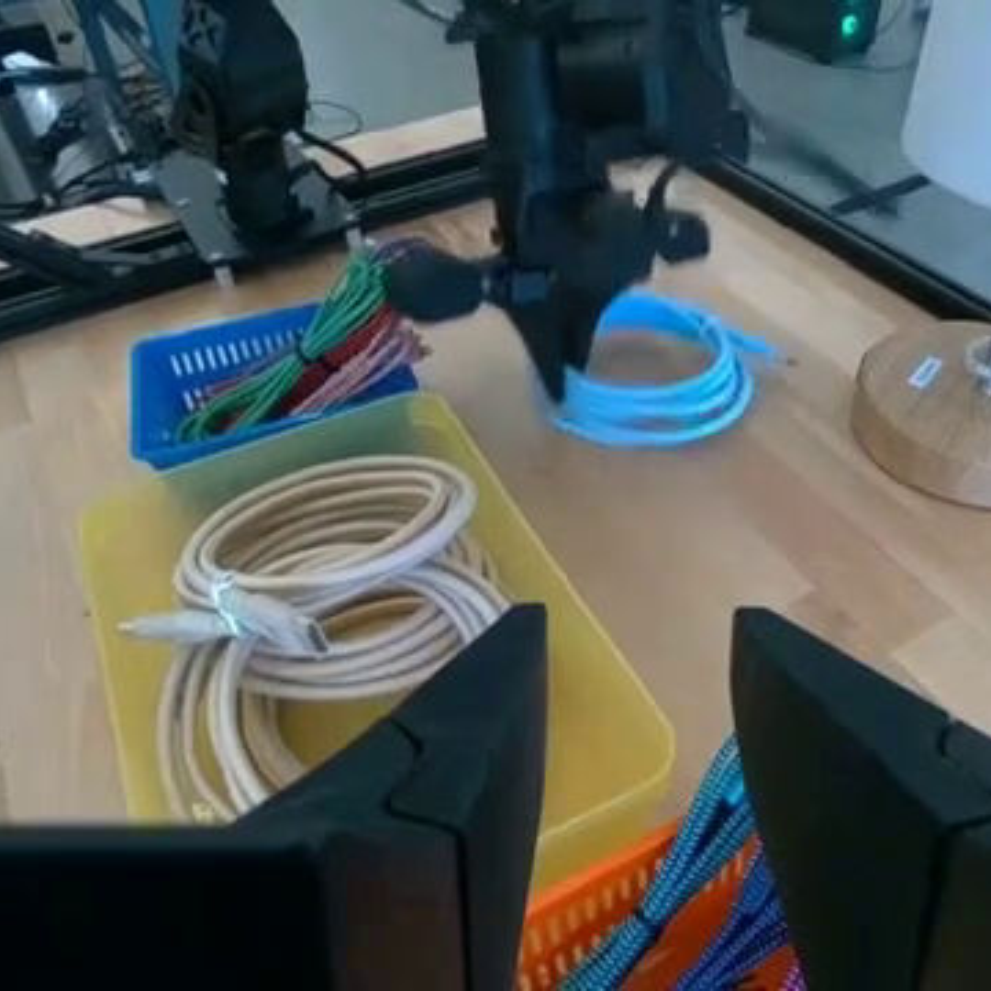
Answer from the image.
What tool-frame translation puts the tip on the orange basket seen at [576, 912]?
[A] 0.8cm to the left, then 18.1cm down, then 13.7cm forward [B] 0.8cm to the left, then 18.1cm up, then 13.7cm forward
[A]
